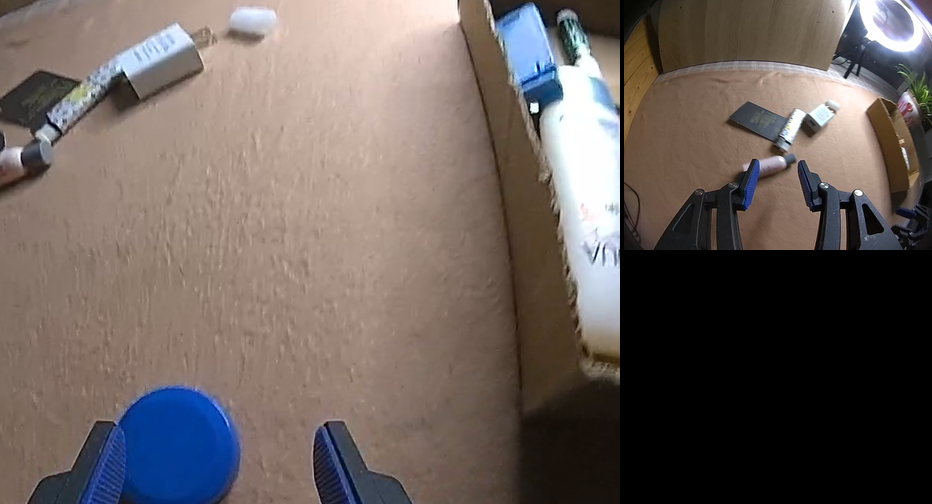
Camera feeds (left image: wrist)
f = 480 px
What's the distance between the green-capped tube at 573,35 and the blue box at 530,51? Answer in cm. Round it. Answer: 5 centimetres
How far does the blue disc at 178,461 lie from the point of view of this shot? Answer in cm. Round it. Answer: 16 centimetres
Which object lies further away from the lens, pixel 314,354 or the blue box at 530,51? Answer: the blue box at 530,51
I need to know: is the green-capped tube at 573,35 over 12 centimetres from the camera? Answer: yep
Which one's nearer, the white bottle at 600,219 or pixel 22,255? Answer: the white bottle at 600,219
